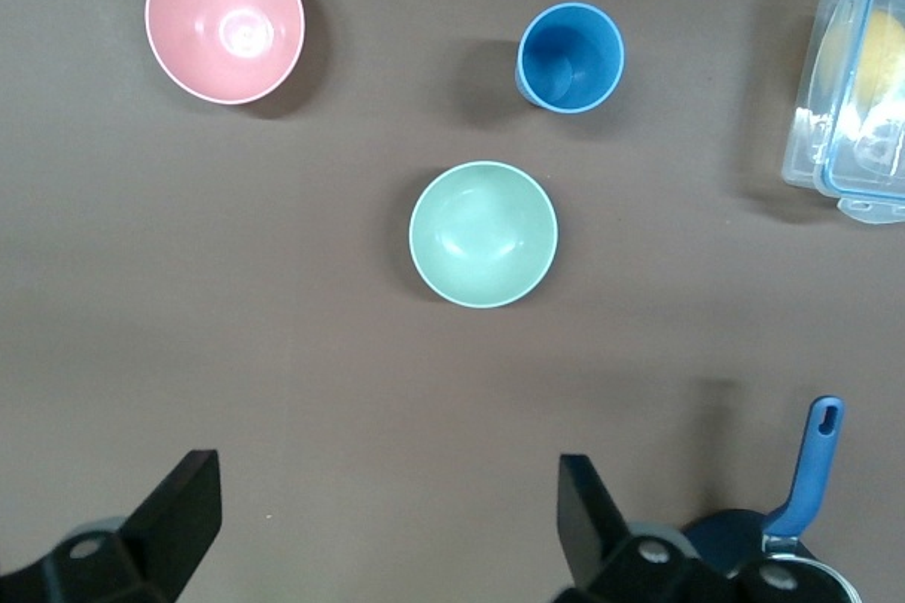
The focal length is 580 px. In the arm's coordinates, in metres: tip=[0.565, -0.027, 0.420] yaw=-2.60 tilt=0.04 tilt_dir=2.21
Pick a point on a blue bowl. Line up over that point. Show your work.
Blue bowl: at (483, 228)
Spot straight below the gripper: (415, 259)
Offset right in the picture ≈ 0.066 m
Offset up in the picture ≈ 0.023 m
Picture right, in the arm's axes = (cos(yaw), sin(yaw)) = (cos(-2.60), sin(-2.60)) = (-0.857, -0.516)
Picture up, in the arm's axes = (-sin(yaw), cos(yaw)) = (0.516, -0.857)
Move = offset right * picture right + offset up * picture up = 0.066 * (-0.857, -0.516) + 0.023 * (0.516, -0.857) = (-0.045, -0.054) m
Goal = tip + move = (0.565, -0.027) + (-0.045, -0.054) = (0.520, -0.081) m
Length of the move = sqrt((-0.045)^2 + (-0.054)^2) = 0.070 m
Lined up before moving (within 0.02 m)? 0.070 >= 0.02, so no
